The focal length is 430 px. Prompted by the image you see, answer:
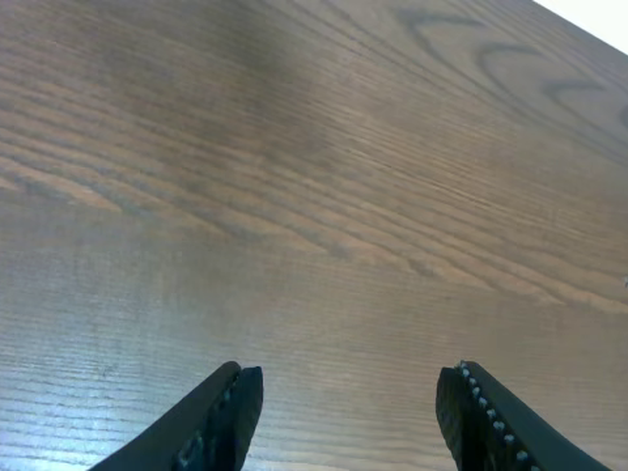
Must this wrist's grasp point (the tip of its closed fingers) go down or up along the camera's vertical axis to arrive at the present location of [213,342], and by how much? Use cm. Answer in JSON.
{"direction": "down", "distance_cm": 4.7}

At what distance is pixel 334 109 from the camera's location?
38.2 cm

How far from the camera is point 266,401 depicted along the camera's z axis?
33.7 cm

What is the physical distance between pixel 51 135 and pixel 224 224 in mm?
131

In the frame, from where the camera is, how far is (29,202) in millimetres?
301

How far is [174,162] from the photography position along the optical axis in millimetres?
333

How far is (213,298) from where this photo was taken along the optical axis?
33.2cm

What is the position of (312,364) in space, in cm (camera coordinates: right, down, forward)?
(-0.1, 10.6, 35.1)

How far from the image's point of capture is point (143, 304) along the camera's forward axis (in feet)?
1.039

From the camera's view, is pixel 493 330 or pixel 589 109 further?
pixel 589 109

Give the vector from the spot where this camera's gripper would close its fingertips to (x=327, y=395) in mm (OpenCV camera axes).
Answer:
(4, 99, 258)

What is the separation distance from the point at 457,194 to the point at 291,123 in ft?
0.587

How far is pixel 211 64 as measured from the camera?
35.0 cm

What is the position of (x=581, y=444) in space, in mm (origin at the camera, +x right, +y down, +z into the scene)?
(293, 229, 437)

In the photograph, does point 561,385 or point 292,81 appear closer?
point 292,81

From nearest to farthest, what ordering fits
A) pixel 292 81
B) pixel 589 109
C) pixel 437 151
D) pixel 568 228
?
pixel 292 81
pixel 437 151
pixel 568 228
pixel 589 109

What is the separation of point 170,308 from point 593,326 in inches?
17.75

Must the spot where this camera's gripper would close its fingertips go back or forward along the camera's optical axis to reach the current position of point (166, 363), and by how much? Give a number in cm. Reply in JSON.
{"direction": "forward", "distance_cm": 22.3}

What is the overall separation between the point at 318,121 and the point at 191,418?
0.333m

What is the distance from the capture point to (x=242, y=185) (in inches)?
13.71

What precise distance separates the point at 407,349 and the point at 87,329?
25.5cm

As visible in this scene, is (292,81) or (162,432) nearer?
(162,432)

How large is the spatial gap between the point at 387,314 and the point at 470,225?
0.128 metres

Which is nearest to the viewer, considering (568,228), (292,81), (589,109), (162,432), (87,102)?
(162,432)

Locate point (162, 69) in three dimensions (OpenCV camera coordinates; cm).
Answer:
(-11.6, -12.8, 33.8)

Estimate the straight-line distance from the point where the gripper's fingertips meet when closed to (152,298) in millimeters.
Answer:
256

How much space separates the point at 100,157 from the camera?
0.318 meters
